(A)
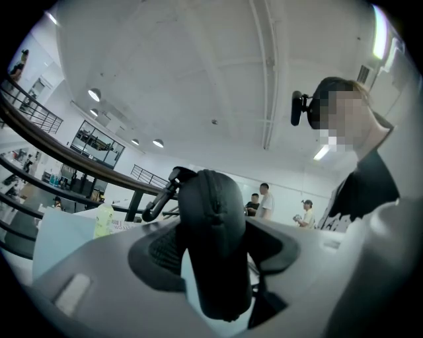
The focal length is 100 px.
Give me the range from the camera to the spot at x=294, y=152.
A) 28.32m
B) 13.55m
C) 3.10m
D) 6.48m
C) 3.10m
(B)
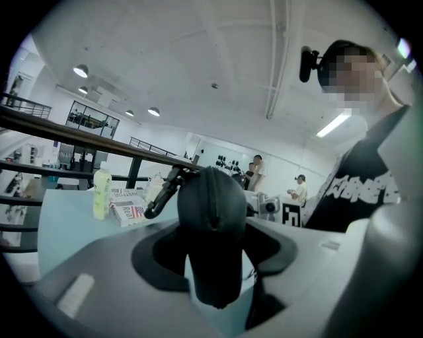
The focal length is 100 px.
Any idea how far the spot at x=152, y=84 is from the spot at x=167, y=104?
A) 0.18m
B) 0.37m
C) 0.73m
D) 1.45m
D) 1.45m
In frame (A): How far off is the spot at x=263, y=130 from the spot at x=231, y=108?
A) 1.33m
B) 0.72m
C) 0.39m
A) 1.33m
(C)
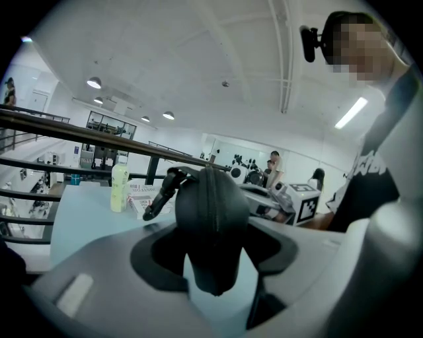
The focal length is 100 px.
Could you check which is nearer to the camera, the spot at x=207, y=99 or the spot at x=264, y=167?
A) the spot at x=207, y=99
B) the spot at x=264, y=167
A) the spot at x=207, y=99
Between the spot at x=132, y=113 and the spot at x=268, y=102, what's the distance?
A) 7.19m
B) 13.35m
A) 7.19m
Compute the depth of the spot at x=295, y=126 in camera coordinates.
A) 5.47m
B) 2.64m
B) 2.64m
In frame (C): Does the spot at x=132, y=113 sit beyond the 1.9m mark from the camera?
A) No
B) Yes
B) Yes
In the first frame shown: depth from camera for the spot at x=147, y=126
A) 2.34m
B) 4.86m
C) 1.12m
B) 4.86m
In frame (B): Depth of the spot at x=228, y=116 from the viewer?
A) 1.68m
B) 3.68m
B) 3.68m
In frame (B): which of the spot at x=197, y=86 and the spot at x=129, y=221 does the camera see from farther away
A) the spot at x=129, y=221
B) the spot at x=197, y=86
B) the spot at x=197, y=86
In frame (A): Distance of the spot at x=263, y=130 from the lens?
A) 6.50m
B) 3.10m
B) 3.10m
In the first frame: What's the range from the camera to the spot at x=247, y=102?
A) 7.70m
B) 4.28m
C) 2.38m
C) 2.38m
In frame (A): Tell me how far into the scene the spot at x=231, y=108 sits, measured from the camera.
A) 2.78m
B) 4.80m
A) 2.78m
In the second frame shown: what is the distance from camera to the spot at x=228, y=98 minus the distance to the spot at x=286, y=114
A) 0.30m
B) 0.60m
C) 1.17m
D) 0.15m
B) 0.60m
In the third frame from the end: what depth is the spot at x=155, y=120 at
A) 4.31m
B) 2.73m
A) 4.31m
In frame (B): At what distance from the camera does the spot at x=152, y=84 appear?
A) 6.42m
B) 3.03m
B) 3.03m
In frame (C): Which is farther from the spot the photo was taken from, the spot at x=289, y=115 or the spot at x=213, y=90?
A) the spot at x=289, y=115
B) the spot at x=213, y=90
B) the spot at x=213, y=90
